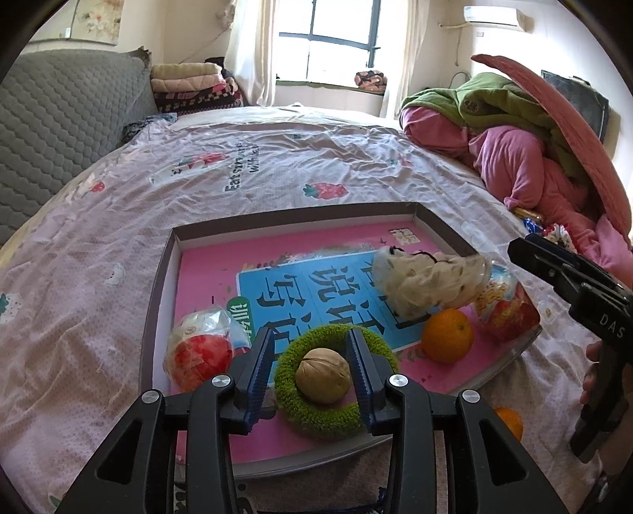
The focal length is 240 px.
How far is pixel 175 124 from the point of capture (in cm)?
91.7

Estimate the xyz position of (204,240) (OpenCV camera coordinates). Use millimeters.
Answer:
(-114, -32, 238)

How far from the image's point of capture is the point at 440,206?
0.36 metres

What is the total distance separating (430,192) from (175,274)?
42.9cm

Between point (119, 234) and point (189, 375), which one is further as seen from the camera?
point (119, 234)

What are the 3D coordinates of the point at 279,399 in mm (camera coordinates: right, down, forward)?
(-19, 71, 121)

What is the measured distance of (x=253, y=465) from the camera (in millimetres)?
99

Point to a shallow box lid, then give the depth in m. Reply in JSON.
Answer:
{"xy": [158, 301], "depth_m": 0.160}

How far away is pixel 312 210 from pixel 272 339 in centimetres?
18.2

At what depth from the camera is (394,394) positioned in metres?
0.07

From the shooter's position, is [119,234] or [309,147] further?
[309,147]

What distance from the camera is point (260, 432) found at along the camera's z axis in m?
0.12

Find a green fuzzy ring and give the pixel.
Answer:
[326, 419]

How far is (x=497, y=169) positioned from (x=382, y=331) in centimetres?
61.9

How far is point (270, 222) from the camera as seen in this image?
10.02 inches

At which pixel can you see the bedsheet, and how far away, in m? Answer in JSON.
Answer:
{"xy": [119, 222], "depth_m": 0.254}

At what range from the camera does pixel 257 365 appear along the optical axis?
0.09m

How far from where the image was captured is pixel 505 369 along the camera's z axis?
15.0 cm

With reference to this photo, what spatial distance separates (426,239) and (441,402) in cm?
24.6

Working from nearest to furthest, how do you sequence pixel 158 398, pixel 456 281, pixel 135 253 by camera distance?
pixel 158 398 < pixel 456 281 < pixel 135 253
